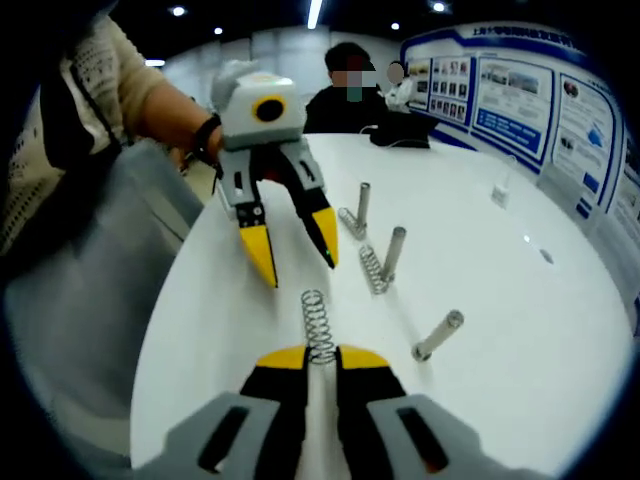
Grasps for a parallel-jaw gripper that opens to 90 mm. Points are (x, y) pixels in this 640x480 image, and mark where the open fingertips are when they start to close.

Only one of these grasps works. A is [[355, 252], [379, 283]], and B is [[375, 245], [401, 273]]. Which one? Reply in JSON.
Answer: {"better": "B", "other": "misses"}

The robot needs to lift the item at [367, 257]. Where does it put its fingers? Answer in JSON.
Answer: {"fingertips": [[379, 244], [398, 273]]}

